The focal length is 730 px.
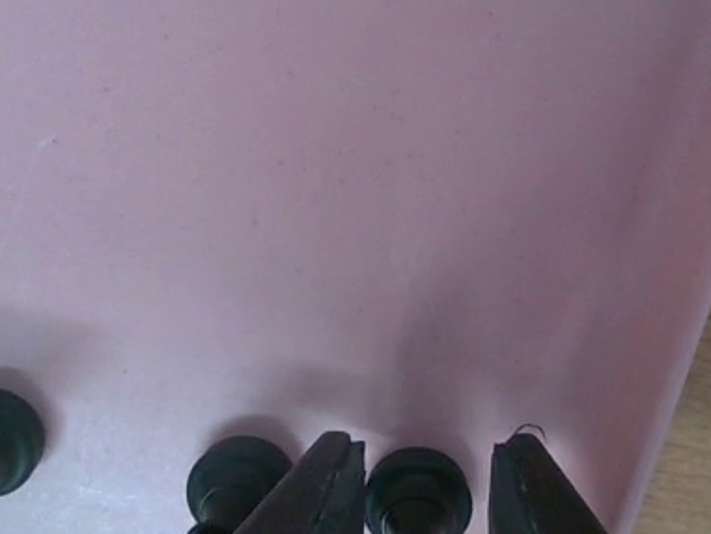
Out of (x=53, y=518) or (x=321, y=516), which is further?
(x=53, y=518)

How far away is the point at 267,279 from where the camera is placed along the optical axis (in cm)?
10.3

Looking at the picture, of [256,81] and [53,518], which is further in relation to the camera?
[53,518]

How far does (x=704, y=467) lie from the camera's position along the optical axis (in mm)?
106

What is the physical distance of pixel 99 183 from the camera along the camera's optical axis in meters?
0.102

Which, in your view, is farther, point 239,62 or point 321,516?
point 239,62

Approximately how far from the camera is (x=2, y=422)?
10.8cm

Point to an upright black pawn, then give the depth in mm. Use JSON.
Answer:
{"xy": [420, 491], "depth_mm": 103}

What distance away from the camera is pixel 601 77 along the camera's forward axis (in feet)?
0.295

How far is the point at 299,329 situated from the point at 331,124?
0.029 meters

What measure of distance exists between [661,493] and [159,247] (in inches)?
3.21

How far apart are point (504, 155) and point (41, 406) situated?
7.6 cm

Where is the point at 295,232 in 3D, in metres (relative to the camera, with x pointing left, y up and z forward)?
(0.008, 0.005, 0.101)

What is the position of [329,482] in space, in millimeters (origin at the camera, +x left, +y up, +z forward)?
(3, -22, 78)

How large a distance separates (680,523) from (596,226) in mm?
49

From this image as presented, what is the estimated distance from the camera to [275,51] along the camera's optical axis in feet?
0.310

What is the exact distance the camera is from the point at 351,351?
0.343ft

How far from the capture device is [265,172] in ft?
0.325
